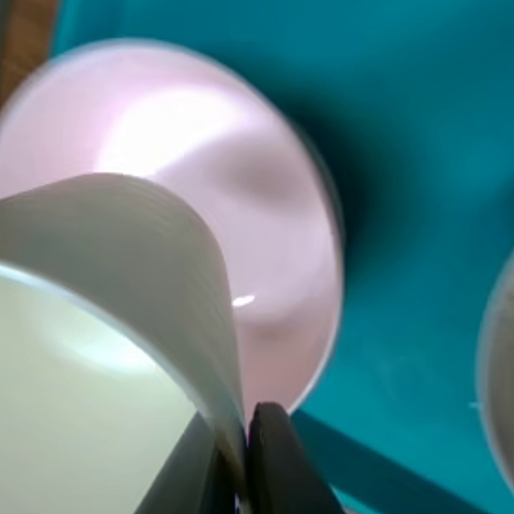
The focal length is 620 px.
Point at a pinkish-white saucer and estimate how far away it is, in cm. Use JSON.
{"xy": [133, 107], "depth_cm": 18.8}
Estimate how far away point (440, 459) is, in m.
0.201
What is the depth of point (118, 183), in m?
0.144
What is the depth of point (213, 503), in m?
0.065
